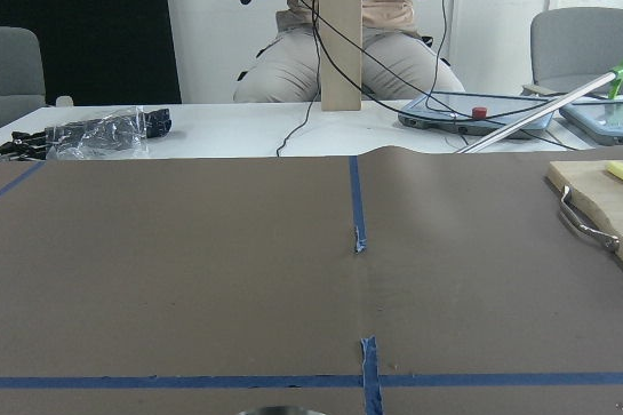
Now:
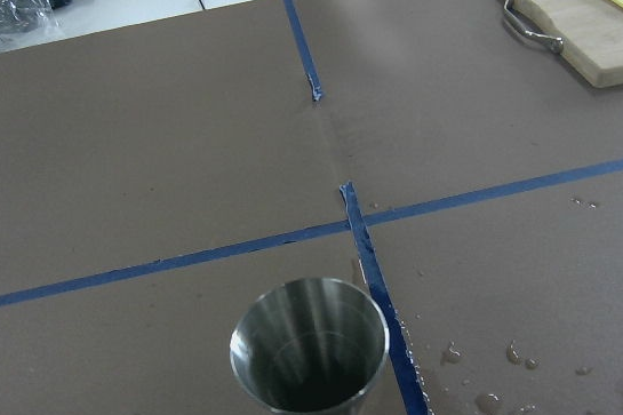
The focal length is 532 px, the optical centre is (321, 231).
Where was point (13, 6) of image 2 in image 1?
[114, 127]
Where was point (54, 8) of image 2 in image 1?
[149, 137]
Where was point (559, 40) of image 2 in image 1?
[615, 239]
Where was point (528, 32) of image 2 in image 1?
[583, 226]
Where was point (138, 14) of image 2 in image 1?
[220, 153]
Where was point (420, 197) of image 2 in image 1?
[444, 367]
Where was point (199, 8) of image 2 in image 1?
[273, 155]
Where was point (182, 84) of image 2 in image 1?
[235, 213]
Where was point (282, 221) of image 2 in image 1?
[293, 362]
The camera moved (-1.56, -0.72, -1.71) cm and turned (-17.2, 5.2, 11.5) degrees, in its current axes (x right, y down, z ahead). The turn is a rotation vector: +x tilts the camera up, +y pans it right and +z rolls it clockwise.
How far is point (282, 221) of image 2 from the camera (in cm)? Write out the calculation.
Same point in image 1: (293, 362)
Lens distortion: small
Without the rotation = (293, 362) rotated by (17.2, -5.2, -11.5) degrees = (256, 209)
Shift in x = 256 - 282 = -26 px
Pixels from centre = 256 - 321 = -65 px
Depth = (focal length * move right - pixels from centre * move ahead) / shift = (532 * (-1.56) - (-65) * (-1.71)) / (-26) = (-829.92 - 111.15) / (-26) = -941.07 / (-26) = 36.2 cm
